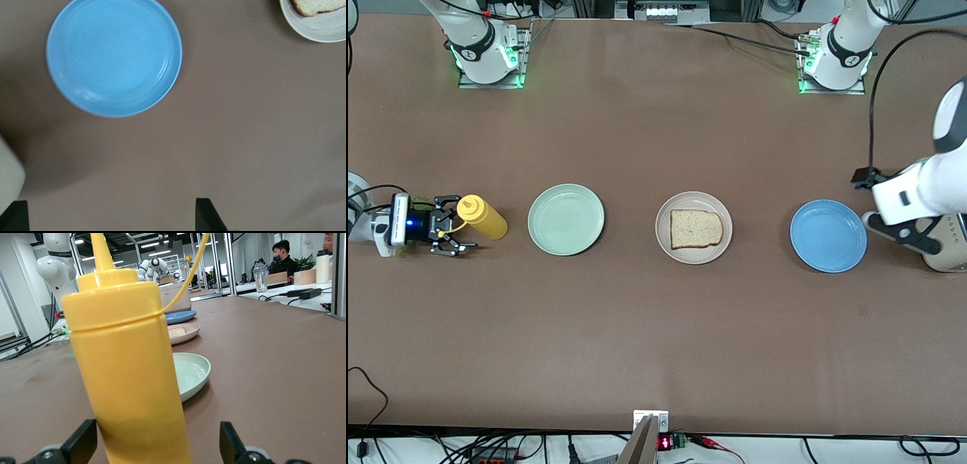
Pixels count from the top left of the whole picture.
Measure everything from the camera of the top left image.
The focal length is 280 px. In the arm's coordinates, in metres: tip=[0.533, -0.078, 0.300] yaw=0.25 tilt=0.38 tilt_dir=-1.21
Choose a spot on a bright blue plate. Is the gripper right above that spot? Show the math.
Bright blue plate: pixel (113, 52)
Where the gripper would land: (115, 51)
Gap right in the image ≈ -0.002 m
Gap up in the image ≈ 0.000 m
Image right, in the arm's axes = (cos(yaw), sin(yaw)) = (cos(0.25), sin(0.25)) = (0.969, 0.247)
Image up, in the arm's axes = (-sin(yaw), cos(yaw)) = (-0.247, 0.969)
Move = gap right × image right + gap up × image up = -0.002 × (0.969, 0.247) + 0.000 × (-0.247, 0.969) = (-0.002, 0.000) m
New position = tip + move = (0.533, -0.078) + (-0.002, 0.000) = (0.531, -0.078) m
Distance to move = √((-0.002)² + 0.000²) = 0.002 m
Lined up (within 0.02 m)? 0.002 < 0.02, so yes
